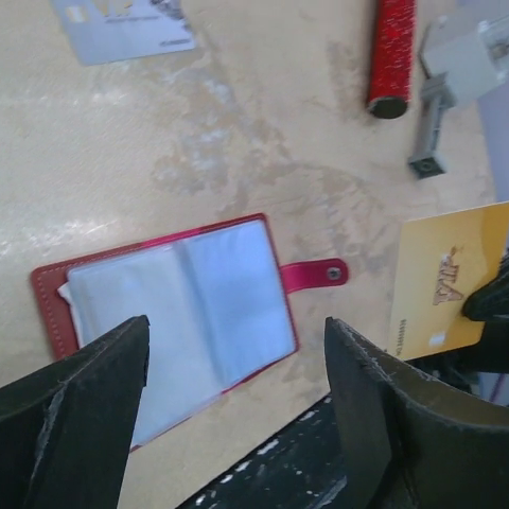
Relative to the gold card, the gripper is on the left.
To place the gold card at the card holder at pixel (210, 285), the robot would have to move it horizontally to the left in the image.
